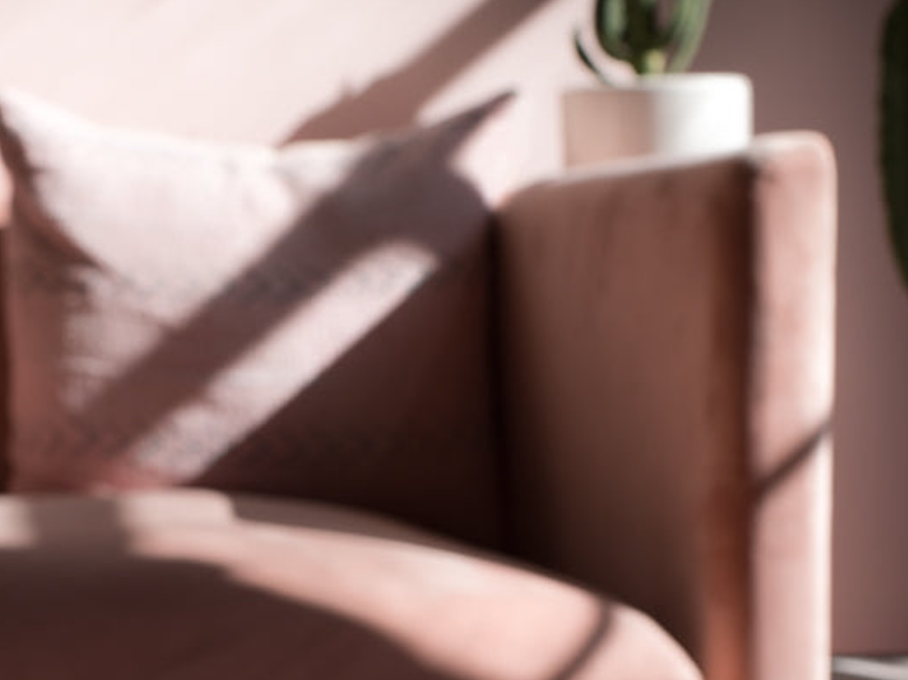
depth of the white ceramic planter - 224 centimeters
the white ceramic planter major axis length - 16 centimeters
